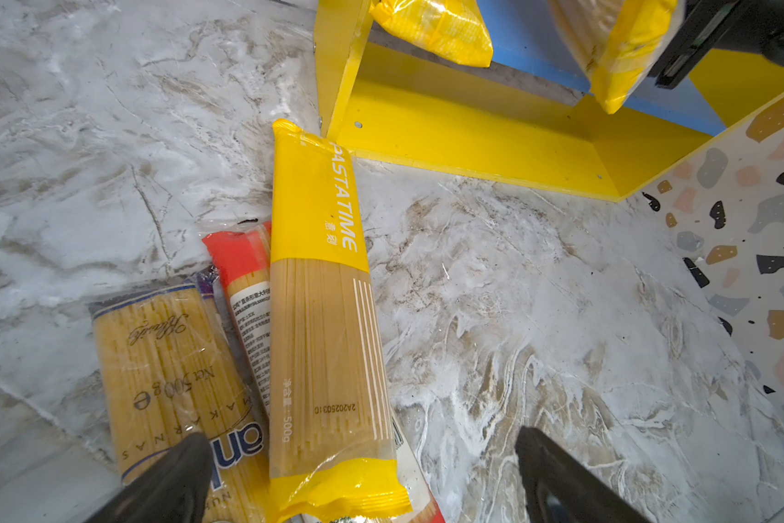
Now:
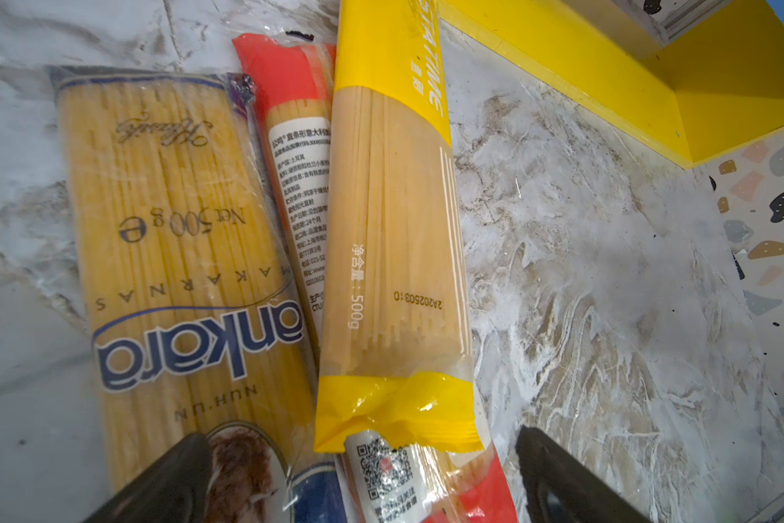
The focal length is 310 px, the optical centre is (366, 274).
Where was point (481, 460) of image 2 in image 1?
[421, 519]
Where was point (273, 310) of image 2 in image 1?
[238, 433]
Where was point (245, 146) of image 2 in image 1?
[213, 318]
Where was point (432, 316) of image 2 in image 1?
[347, 417]
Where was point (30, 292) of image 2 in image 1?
[82, 451]
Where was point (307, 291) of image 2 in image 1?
[265, 409]
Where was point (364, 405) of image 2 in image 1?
[298, 495]
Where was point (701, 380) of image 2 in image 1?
[667, 398]
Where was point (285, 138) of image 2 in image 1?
[240, 303]
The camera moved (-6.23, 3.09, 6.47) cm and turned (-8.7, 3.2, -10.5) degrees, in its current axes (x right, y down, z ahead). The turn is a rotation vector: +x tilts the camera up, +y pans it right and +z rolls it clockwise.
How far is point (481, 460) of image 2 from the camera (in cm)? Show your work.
Match in image 1: (421, 519)
Lens distortion: small, but non-square pixels can throw off triangulation
Estimated depth ≈ 16.4 cm
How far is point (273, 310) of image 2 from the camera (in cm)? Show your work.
Match in image 1: (238, 433)
Lens distortion: small, but non-square pixels can throw off triangulation
Estimated depth ≈ 13.0 cm
